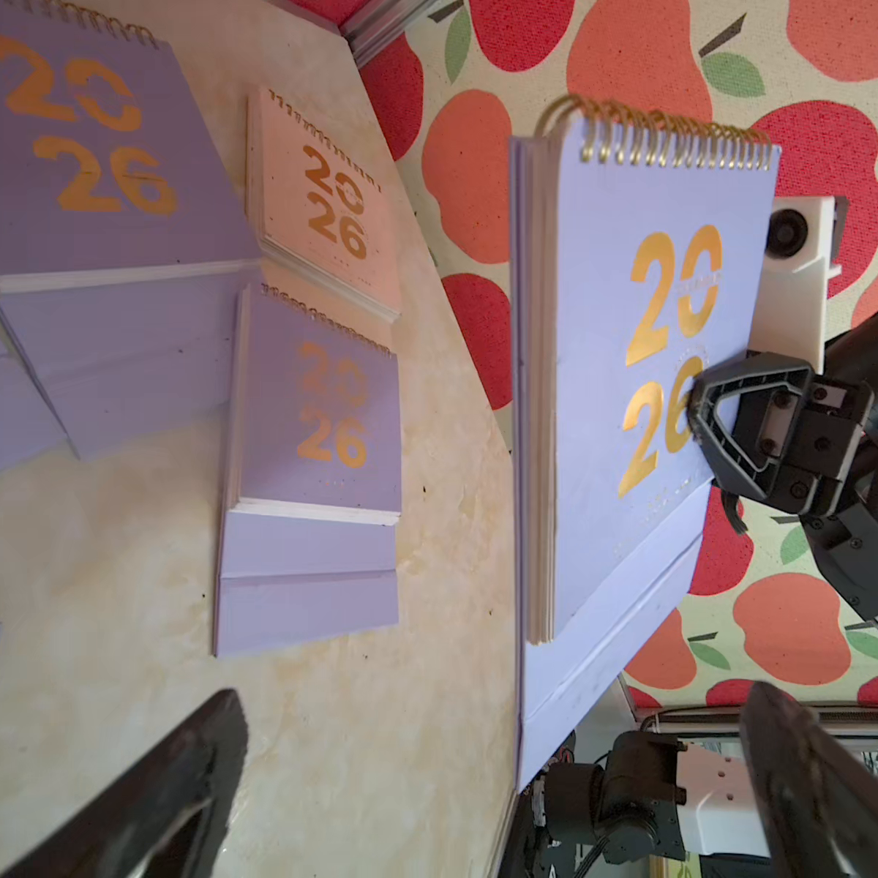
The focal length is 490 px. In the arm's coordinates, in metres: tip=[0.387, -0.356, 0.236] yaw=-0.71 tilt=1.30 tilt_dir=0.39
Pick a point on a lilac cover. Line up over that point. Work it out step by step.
Lilac cover: at (287, 477)
Spot straight below the gripper: (14, 734)
Gap right in the picture ≈ 0.083 m
Gap up in the picture ≈ 0.137 m
Picture right, in the arm's axes = (cos(yaw), sin(yaw)) = (cos(-0.71), sin(-0.71)) = (0.758, -0.652)
Picture up, in the arm's axes = (-sin(yaw), cos(yaw)) = (0.652, 0.758)
Move = gap right × picture right + gap up × picture up = 0.083 × (0.758, -0.652) + 0.137 × (0.652, 0.758) = (0.152, 0.050) m
New position = tip + move = (0.387, -0.356) + (0.152, 0.050) = (0.539, -0.306) m
Distance to move = √(0.152² + 0.050²) = 0.160 m
Lined up already (within 0.02 m)? 0.160 ≥ 0.02, so no
